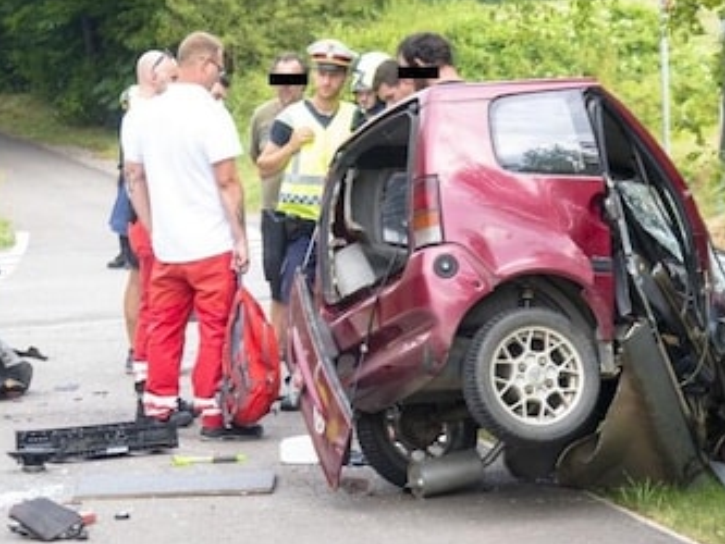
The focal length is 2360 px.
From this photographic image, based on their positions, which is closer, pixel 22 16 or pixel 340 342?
pixel 340 342

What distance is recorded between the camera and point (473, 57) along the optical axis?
48.9 meters

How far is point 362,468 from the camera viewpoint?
34.9ft

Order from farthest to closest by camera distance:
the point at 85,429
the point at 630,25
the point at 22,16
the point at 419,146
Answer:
the point at 22,16, the point at 630,25, the point at 85,429, the point at 419,146

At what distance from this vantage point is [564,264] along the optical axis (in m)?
9.30

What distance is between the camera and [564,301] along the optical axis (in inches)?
374

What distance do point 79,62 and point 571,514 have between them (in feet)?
164

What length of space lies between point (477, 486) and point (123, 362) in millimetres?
5714

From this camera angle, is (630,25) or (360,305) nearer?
(360,305)

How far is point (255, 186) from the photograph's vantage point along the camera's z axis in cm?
3776

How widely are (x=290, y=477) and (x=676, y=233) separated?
6.53ft

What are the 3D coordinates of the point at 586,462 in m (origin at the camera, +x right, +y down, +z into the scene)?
(0.89, 0.76, 9.44)

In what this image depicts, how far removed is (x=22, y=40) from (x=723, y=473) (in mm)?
51632

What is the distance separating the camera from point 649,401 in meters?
9.21

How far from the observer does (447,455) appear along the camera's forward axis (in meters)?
9.81

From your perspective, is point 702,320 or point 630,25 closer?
point 702,320

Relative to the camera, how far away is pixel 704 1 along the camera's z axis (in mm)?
13433

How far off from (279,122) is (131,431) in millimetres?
1896

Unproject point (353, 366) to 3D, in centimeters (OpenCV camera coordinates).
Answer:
(-4, 39, 982)

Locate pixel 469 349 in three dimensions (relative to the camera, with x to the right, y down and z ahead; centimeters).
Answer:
(42, 30, 928)

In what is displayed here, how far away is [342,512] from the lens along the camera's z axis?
950 centimetres

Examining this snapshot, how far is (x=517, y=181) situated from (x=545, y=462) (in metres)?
1.15

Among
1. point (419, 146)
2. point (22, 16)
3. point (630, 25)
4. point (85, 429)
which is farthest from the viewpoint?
point (22, 16)
